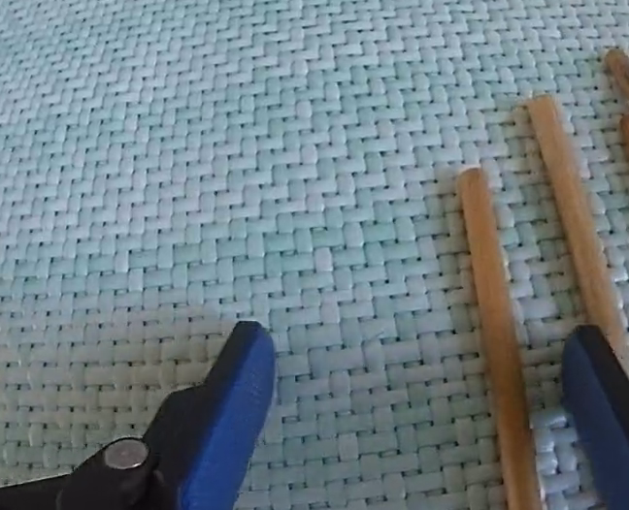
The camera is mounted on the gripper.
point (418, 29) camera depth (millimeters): 159
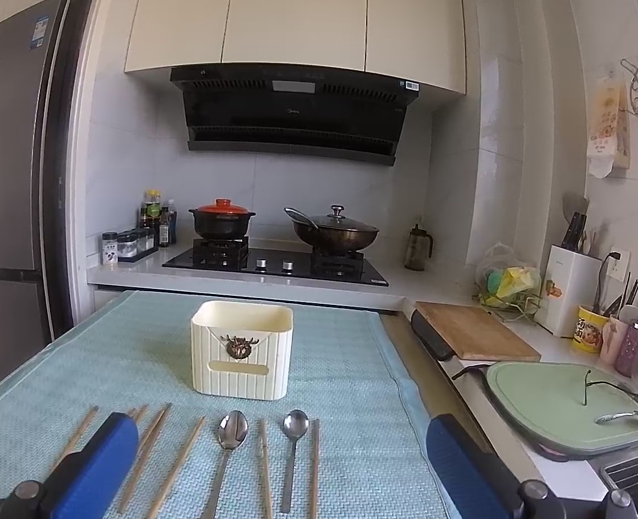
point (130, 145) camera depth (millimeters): 1197
